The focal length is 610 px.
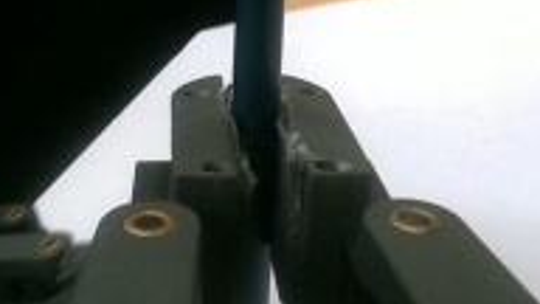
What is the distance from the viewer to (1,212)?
0.154m

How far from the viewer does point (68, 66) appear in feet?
3.936

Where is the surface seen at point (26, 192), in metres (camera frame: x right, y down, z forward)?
(-0.462, 0.077, 1.116)

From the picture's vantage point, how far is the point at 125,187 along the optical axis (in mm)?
416

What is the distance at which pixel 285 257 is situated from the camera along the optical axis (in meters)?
0.091

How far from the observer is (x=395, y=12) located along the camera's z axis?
0.412 metres

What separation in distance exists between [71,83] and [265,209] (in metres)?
1.180

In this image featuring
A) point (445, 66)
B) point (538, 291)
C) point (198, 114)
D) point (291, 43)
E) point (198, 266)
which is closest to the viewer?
point (198, 266)

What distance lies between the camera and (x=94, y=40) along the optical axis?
124.5cm

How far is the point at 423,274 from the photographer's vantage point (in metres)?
0.068

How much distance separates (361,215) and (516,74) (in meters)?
0.245

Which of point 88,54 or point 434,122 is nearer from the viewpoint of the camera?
point 434,122

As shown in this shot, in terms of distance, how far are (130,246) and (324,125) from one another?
0.130ft

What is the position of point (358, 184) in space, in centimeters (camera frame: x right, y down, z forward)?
(1.1, 0.4, 8.3)

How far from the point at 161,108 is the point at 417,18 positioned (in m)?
0.208

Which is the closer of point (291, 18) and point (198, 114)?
point (198, 114)

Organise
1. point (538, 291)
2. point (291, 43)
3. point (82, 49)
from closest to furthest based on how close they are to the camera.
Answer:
point (538, 291)
point (291, 43)
point (82, 49)

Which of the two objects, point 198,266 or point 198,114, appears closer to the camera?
point 198,266

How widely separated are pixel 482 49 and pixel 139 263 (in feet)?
0.985

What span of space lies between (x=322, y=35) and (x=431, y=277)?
1.278ft

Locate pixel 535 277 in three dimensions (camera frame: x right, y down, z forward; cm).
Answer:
(8.8, 4.2, 21.5)

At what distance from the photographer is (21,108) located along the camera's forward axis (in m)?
1.113

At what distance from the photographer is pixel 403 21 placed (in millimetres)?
397
